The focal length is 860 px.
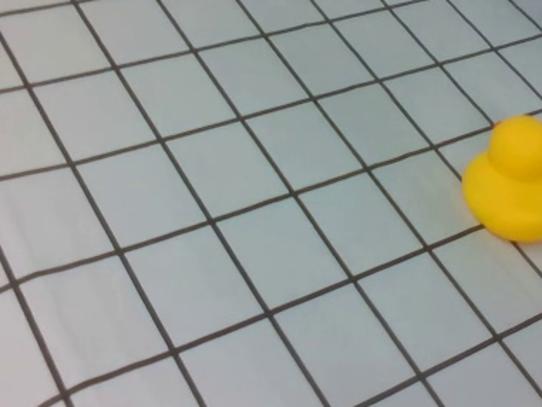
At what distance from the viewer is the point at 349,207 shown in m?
0.38

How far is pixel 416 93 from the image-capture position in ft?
1.43

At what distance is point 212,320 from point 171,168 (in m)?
0.08

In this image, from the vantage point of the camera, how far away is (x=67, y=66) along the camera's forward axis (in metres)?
0.40

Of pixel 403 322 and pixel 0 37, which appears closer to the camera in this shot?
pixel 403 322

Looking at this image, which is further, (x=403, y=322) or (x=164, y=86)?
(x=164, y=86)

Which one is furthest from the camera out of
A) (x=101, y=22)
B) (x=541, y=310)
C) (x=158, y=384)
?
(x=101, y=22)

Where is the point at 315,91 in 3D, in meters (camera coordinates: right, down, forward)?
(0.022, -0.056, 0.424)

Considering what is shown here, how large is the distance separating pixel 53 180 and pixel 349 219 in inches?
4.95

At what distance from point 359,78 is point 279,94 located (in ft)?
0.15

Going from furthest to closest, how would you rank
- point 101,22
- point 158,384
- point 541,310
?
point 101,22 > point 541,310 > point 158,384

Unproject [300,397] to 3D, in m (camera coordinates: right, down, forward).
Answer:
(0.011, 0.071, 0.318)

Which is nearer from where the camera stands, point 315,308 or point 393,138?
point 315,308

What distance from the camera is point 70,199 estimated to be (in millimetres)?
356

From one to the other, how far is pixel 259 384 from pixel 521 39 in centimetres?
27.2

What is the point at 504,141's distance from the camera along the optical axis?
36.6 cm

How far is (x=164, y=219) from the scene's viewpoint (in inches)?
14.09

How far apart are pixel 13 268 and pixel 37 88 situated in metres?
0.10

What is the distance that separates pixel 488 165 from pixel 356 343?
104mm

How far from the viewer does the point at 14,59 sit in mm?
399

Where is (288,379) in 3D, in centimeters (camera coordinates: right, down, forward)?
(0.6, 6.5, 32.2)

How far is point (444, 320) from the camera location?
351 millimetres

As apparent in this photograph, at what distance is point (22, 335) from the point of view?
1.035 feet
